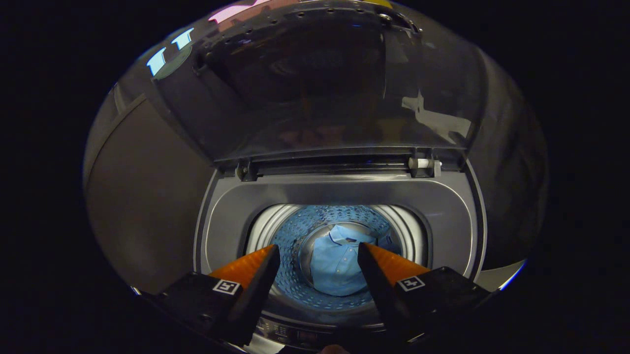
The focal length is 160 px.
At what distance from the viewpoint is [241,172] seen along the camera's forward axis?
0.223m

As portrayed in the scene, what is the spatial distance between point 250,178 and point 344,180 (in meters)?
0.133

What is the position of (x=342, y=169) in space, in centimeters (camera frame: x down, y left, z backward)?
(-2.1, -3.0, -20.3)

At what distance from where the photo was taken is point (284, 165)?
22.1cm

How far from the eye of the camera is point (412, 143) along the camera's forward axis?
0.532ft

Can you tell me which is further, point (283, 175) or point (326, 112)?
point (283, 175)

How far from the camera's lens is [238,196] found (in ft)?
0.770

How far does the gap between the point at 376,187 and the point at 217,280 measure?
197 mm

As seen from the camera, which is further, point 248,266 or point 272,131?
point 272,131

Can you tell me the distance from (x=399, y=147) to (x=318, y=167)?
10.8cm

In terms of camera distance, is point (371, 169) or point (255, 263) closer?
point (255, 263)

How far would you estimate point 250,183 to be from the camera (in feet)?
0.727

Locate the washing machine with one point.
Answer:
(340,189)

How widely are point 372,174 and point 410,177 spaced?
0.164ft

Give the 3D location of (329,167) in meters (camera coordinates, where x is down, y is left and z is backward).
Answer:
(-0.025, -0.014, -0.208)

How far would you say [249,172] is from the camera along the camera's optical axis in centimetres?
22.0

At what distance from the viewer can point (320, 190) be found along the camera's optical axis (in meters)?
0.216

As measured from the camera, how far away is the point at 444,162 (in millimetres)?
169
